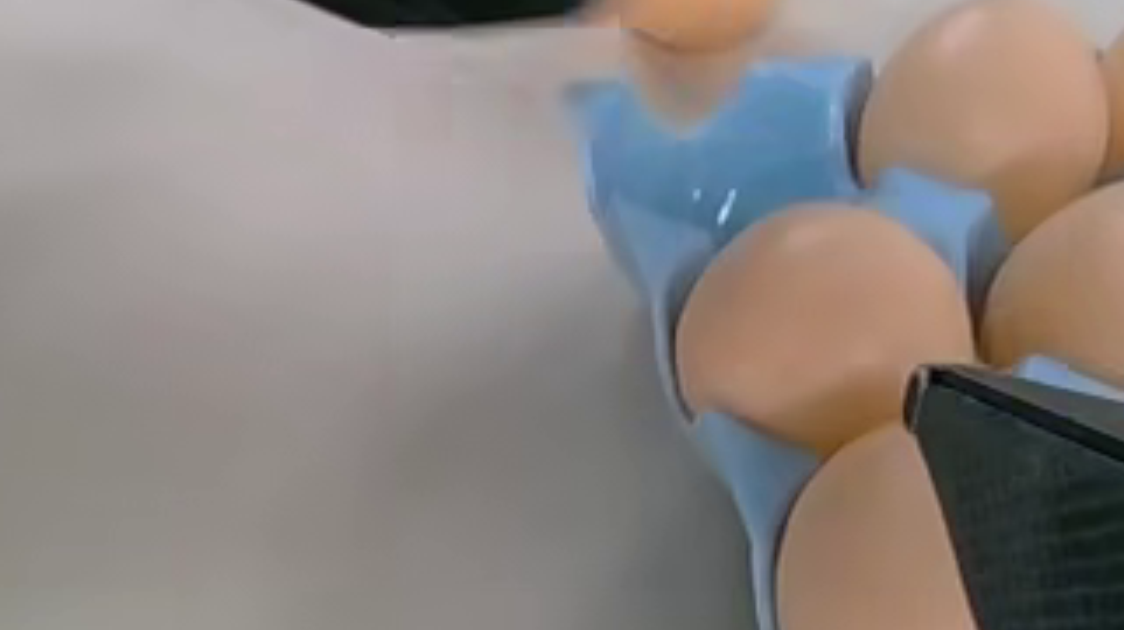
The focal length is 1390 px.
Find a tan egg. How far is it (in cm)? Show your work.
Position in the image: (803, 334)
Edges: (714, 409), (921, 242)
Apparent size = √((921 − 714)² + (409 − 242)²) = 266 px
Actual size ≈ 3.8 cm
Distance = focal length × actual size ÷ apparent size = 1390 × 3.8 ÷ 266 = 19.9 cm
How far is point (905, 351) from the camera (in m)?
0.189
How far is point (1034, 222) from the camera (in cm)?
23.1
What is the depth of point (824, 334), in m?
0.190
